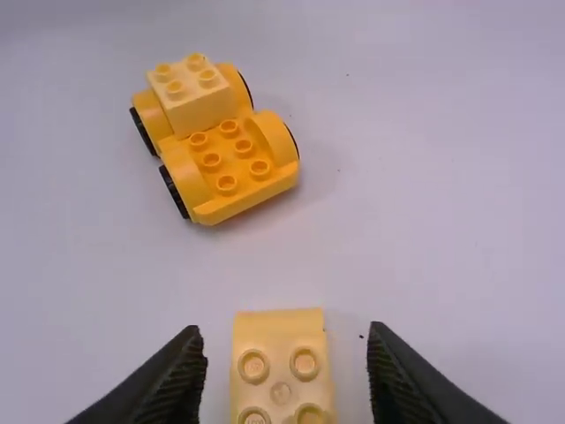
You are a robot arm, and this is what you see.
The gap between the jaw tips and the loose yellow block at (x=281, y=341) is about 0.015 meters.
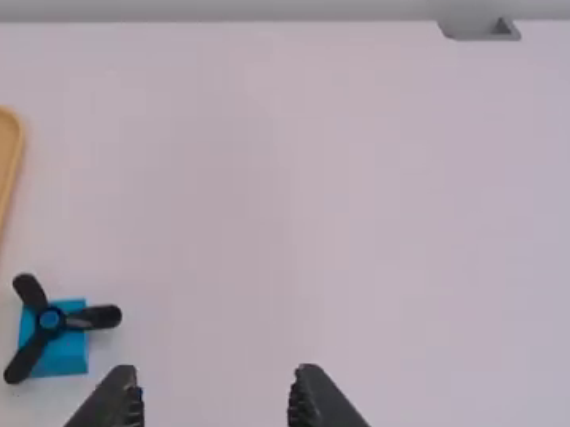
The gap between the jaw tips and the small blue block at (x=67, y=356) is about 0.213 meters.
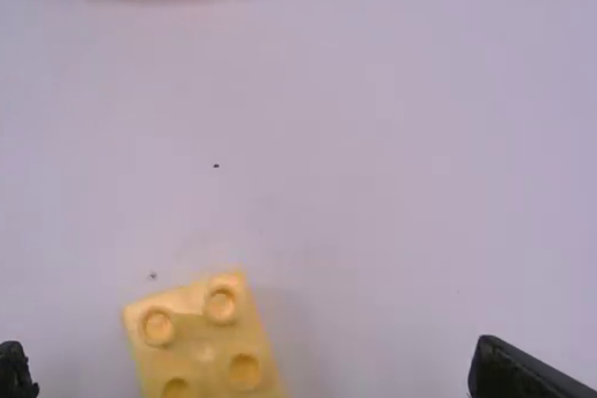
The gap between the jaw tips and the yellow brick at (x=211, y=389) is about 0.017 meters.
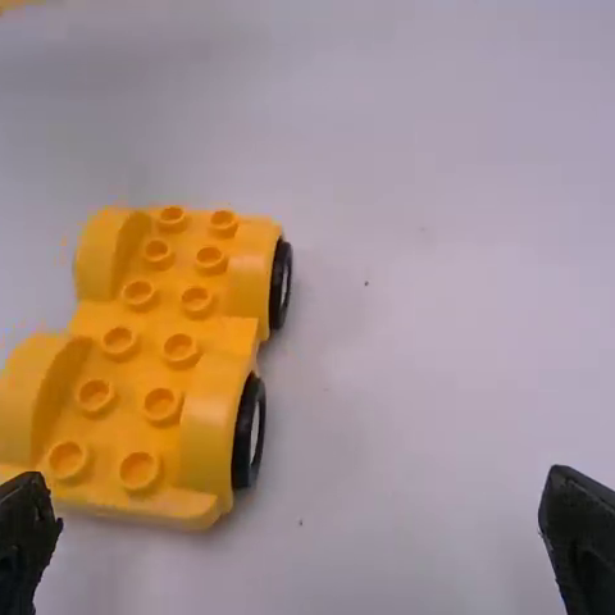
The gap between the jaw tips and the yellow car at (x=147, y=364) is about 0.053 meters.
